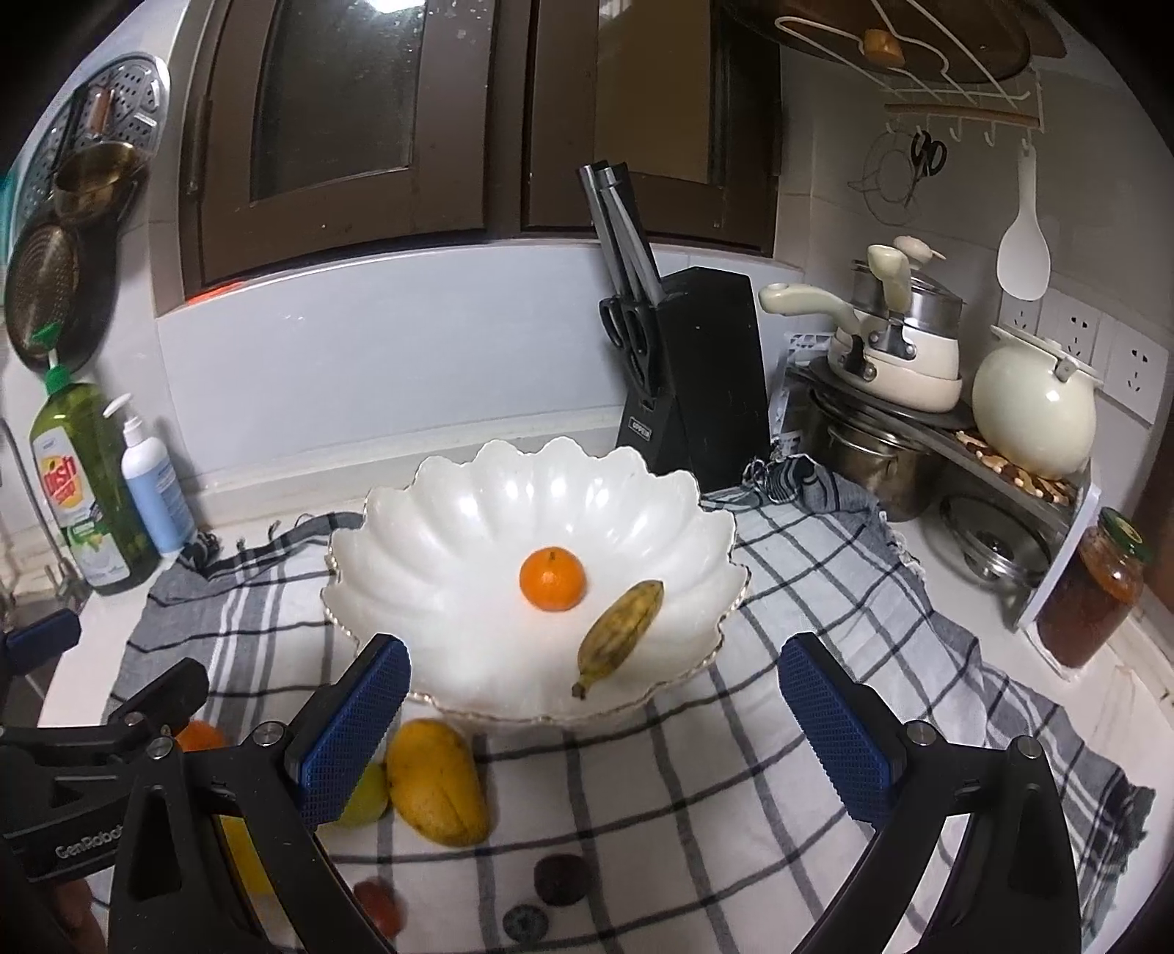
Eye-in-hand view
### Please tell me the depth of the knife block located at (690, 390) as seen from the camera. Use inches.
The depth is 15.7 inches.

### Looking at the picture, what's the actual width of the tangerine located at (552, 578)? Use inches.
My estimate is 1.9 inches.

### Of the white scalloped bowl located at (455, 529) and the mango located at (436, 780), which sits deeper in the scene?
That's the white scalloped bowl.

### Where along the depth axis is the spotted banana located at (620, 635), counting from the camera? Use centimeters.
Looks like 27.3 centimeters.

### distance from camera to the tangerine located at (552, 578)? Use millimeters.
About 306 millimeters.

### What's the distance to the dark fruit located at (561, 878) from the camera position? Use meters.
Looks like 0.155 meters.

